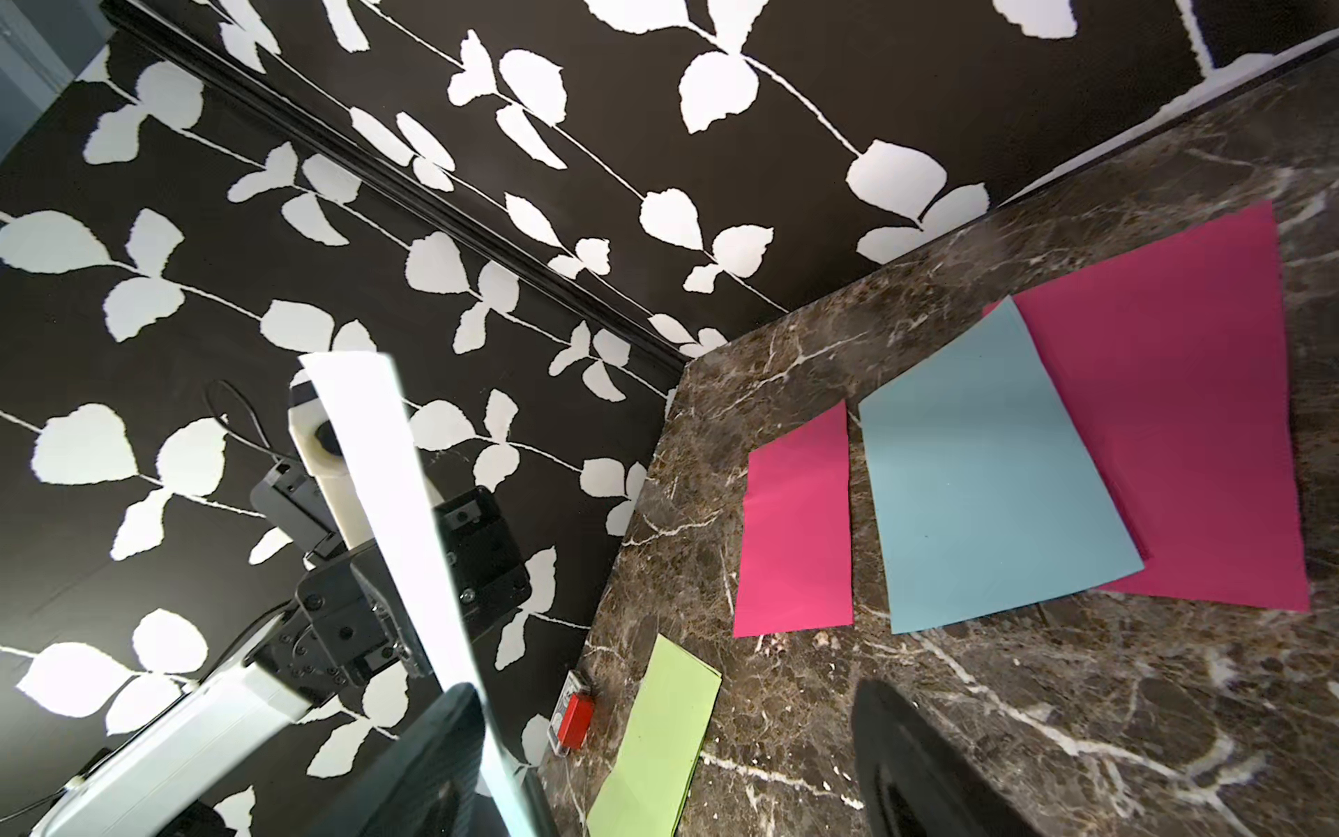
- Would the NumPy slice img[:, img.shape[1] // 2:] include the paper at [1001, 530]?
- Yes.
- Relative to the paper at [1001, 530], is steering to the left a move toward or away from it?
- Away from.
